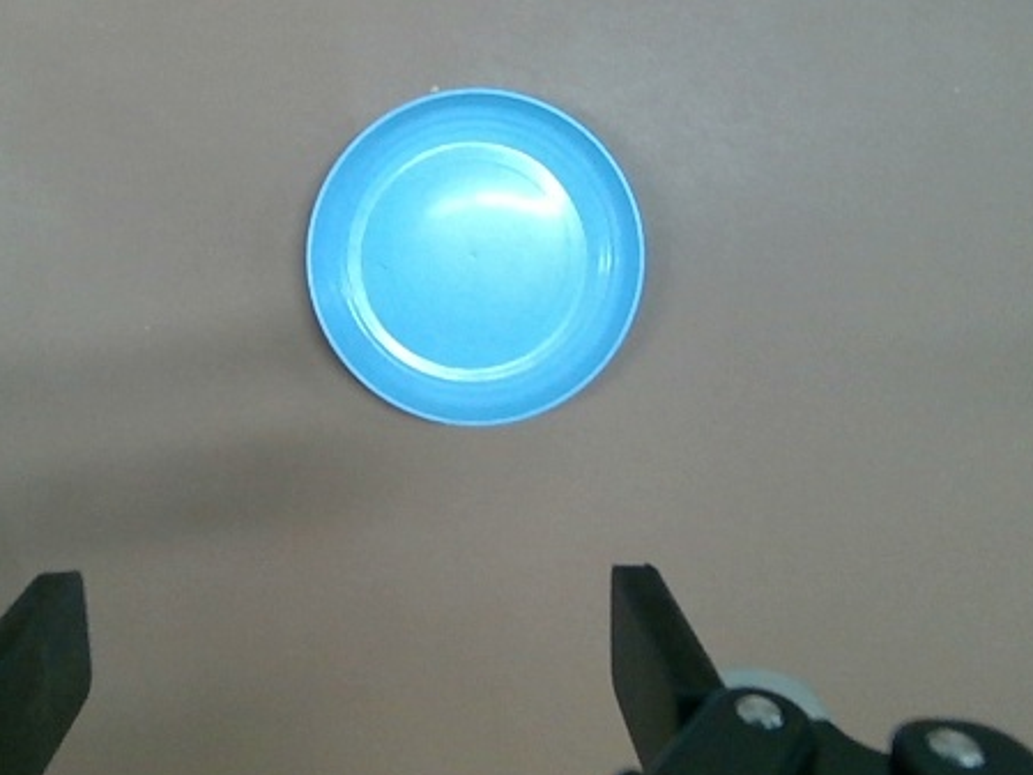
How wide must the gripper open to fit around the plate at <477, 249>?
A. 37.9 cm B. 19.6 cm C. 73.1 cm
B

For this image, determine the depth of the plate at <477, 249>.
A. 53.9 cm B. 96.6 cm C. 16.8 cm D. 30.0 cm
A

